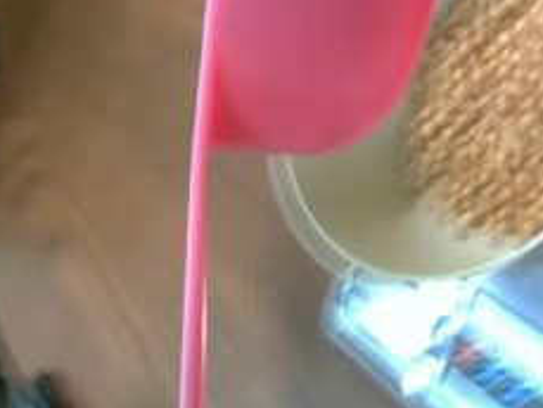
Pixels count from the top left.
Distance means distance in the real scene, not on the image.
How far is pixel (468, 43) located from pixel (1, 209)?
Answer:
74.6 centimetres
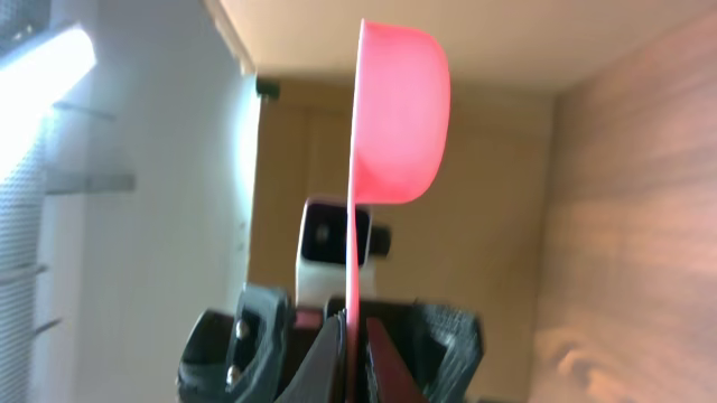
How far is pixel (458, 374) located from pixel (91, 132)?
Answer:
259.6 centimetres
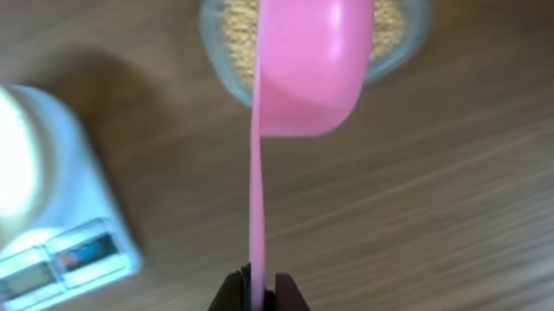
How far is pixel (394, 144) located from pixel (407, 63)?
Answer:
7.4 centimetres
